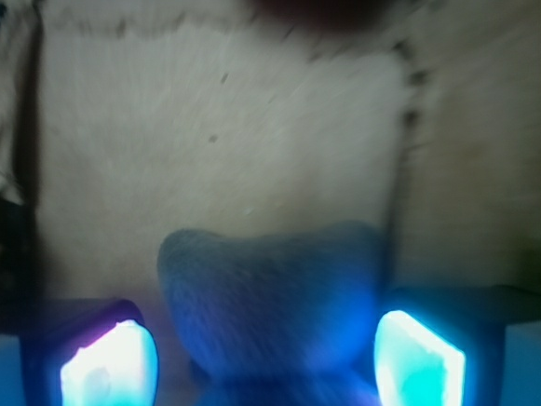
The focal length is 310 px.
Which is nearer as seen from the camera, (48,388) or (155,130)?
(48,388)

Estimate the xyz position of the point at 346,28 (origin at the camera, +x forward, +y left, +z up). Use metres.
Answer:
(0.079, -0.020, 0.045)

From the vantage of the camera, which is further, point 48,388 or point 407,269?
point 407,269

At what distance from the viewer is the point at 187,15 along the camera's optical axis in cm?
7.8

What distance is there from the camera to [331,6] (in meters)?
0.078

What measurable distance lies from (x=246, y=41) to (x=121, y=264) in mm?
70

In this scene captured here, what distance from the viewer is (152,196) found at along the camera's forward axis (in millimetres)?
82

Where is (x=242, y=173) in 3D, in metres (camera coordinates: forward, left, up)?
(0.083, 0.007, 0.008)

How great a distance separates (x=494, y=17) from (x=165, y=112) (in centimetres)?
8.9

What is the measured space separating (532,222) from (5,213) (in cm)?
14.2

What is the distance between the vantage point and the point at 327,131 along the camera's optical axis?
8.2 cm

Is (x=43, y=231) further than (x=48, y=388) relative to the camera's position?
Yes

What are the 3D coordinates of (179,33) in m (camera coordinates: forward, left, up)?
(0.078, 0.024, 0.044)

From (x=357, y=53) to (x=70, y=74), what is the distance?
7.6cm

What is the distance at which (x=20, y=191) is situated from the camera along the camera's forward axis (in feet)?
0.248

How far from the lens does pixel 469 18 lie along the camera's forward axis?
75 millimetres

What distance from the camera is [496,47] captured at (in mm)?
77

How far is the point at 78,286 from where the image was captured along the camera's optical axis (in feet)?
0.276

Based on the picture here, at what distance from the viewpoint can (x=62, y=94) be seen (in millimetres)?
78

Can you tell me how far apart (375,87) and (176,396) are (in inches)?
4.17
